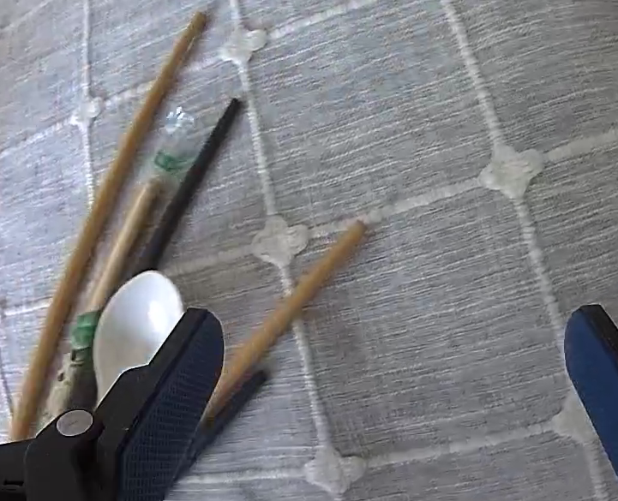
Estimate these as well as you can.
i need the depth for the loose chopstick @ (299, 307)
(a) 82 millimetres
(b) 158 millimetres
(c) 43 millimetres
b
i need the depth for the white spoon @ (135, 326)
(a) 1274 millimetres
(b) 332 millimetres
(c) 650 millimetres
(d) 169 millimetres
d
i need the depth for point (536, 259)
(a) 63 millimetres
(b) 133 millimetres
b
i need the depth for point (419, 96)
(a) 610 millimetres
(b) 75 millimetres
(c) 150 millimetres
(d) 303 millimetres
c
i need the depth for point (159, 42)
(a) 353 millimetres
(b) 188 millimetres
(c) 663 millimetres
b
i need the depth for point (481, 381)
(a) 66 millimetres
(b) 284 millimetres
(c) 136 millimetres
c
